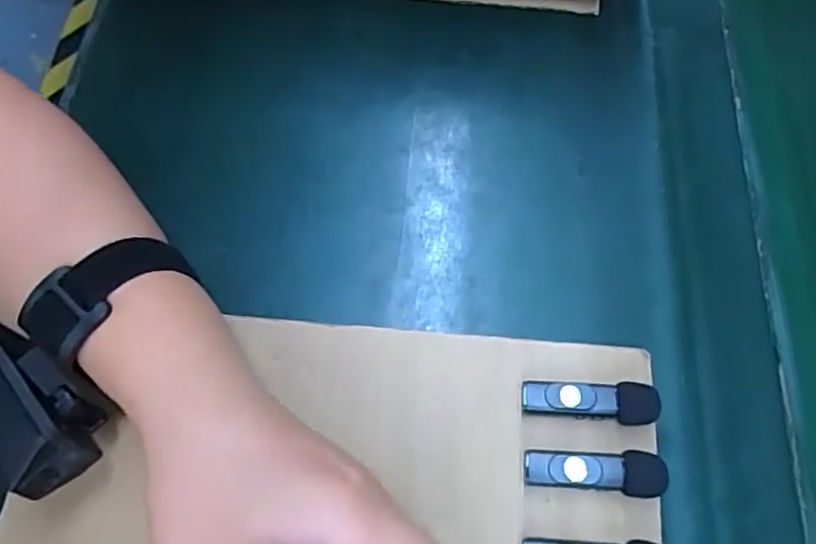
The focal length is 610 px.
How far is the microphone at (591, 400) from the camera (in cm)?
29.6
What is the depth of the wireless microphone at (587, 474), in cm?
28.4
